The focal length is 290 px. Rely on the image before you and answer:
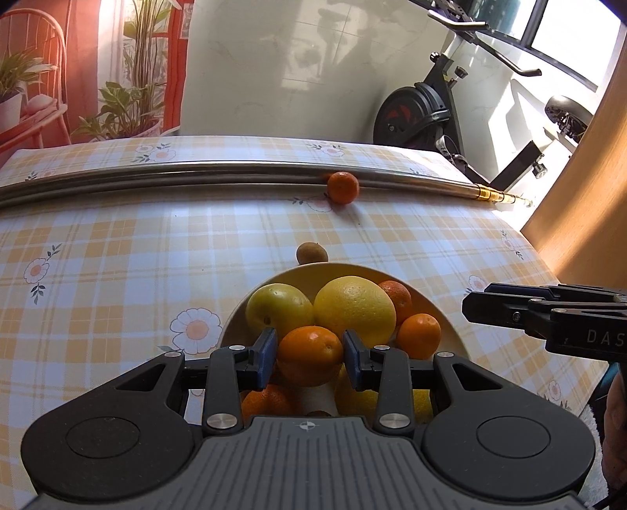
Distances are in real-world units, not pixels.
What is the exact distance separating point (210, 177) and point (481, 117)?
1.343 meters

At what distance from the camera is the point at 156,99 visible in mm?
830

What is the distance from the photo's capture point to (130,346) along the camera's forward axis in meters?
0.180

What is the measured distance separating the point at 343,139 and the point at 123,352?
1.622 m

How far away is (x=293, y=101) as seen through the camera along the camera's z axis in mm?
1311

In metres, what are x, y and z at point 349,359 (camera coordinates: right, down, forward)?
(0.018, 0.040, 0.119)

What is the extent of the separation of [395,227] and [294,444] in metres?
0.332

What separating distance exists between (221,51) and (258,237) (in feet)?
3.943

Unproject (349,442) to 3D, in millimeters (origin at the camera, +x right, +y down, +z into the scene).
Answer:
(9, 37, 54)

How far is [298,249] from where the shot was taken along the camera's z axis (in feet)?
0.869

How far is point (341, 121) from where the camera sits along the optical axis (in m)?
1.463

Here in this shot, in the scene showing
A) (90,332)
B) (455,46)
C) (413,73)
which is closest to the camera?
(90,332)

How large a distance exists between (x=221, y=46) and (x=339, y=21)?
55.6cm

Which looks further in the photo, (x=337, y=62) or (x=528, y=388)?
(x=337, y=62)

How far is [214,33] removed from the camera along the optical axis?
0.916 m

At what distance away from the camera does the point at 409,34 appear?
1.099 m

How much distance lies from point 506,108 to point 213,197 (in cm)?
132.7

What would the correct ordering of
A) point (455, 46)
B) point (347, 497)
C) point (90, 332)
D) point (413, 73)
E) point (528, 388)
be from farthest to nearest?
point (413, 73)
point (455, 46)
point (528, 388)
point (90, 332)
point (347, 497)

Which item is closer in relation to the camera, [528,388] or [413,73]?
[528,388]

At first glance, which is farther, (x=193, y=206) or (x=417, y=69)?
(x=417, y=69)

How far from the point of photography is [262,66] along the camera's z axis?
1119 mm

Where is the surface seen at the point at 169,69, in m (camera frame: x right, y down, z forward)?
(-0.499, -0.707, 0.793)

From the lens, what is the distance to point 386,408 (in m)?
0.066
